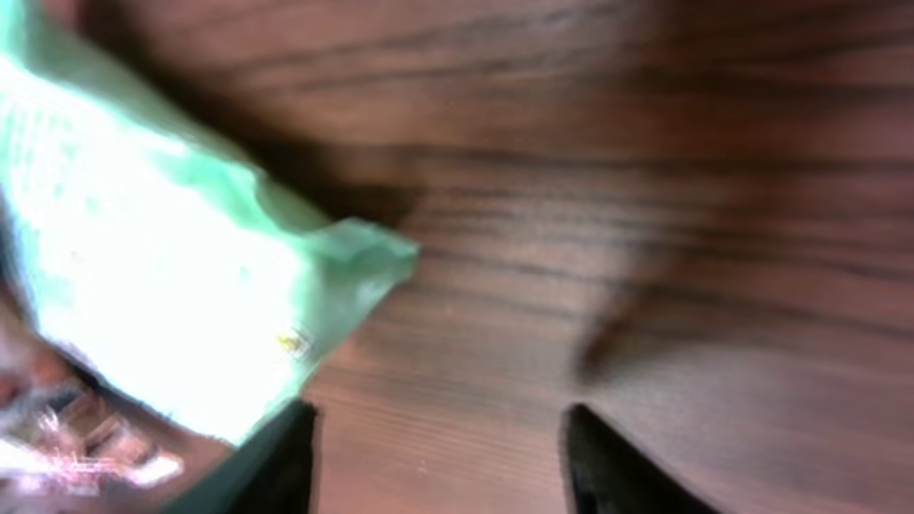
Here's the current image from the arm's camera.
vertical aim offset for the green packet, gripper frame	Up by 0.032 meters.
lateral correction for the green packet	Left.
